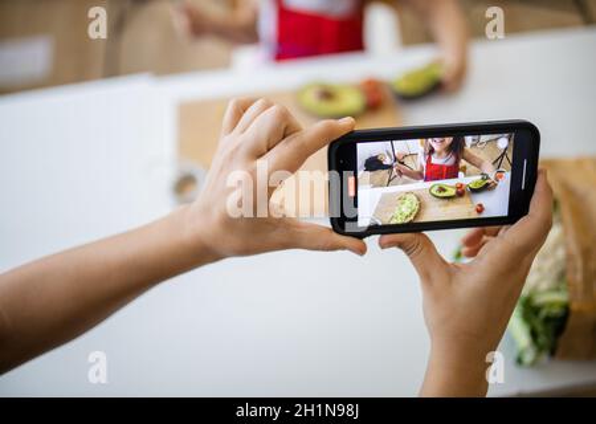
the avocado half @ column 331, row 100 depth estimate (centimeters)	98.5
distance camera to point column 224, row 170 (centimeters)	64.8
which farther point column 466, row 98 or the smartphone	point column 466, row 98
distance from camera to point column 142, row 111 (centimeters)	101.3
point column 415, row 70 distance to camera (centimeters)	100.7
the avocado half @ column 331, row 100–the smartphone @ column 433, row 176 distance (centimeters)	33.7
